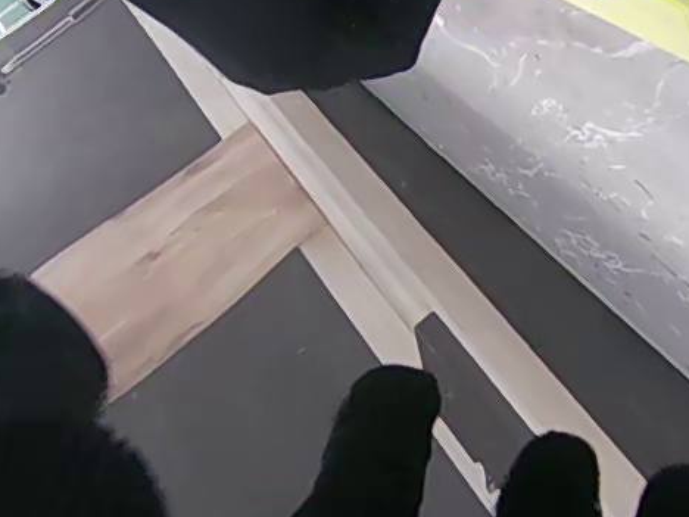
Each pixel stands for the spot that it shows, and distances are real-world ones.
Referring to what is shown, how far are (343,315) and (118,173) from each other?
0.353 meters

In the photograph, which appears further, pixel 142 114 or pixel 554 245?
pixel 142 114

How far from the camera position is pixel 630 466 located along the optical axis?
0.517m

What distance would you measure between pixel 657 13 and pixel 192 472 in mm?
525

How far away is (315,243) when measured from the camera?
0.742 metres

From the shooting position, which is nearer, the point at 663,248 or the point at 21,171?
the point at 663,248

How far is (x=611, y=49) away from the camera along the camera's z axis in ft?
1.048

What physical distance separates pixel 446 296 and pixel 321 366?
11.9cm

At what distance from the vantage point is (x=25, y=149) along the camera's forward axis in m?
0.973

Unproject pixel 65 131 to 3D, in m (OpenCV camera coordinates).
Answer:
(-0.319, -0.144, 0.969)

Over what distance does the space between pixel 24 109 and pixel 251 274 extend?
0.438 m

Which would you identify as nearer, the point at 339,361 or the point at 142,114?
the point at 339,361

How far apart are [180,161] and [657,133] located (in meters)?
0.622

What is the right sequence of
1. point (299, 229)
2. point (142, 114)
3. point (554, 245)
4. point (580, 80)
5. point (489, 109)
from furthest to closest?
point (142, 114), point (299, 229), point (554, 245), point (489, 109), point (580, 80)

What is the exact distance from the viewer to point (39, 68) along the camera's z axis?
1048 millimetres

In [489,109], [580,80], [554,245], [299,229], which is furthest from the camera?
[299,229]

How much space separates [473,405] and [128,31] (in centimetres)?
68.6

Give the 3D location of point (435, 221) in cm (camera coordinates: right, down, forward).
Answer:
(7.9, -3.1, 69.0)

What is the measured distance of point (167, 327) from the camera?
0.755 metres

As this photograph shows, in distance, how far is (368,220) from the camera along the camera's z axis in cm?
72.6

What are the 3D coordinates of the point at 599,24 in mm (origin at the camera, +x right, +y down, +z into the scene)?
(99, -89, 313)

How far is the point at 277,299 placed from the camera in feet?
2.381

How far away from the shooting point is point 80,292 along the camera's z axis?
0.819 m
